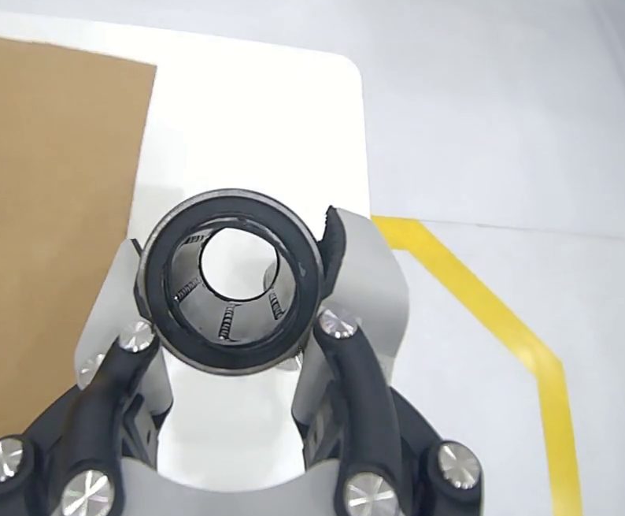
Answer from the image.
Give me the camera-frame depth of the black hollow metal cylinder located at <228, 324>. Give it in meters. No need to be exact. 0.10 m
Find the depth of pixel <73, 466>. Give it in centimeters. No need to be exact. 6 cm
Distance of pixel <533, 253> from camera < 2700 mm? yes
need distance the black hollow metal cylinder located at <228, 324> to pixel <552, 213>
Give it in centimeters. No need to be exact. 144 cm
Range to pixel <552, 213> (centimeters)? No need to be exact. 130 cm
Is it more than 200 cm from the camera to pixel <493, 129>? no
